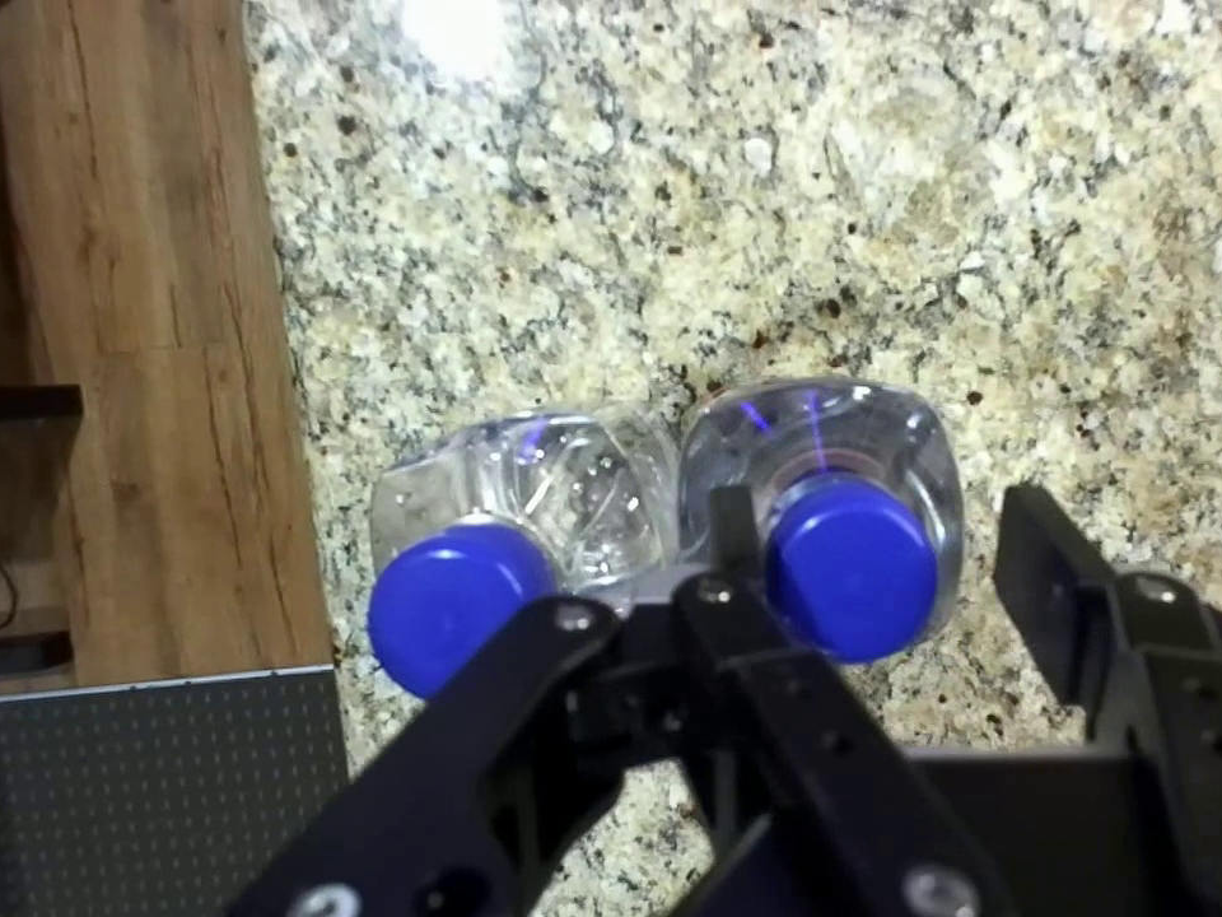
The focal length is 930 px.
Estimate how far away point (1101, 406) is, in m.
0.33
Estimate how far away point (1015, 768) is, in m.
0.09
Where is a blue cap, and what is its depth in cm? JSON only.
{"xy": [462, 604], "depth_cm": 15.8}
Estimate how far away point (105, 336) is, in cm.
119.0
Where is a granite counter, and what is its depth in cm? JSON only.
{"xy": [1169, 256], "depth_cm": 32.7}
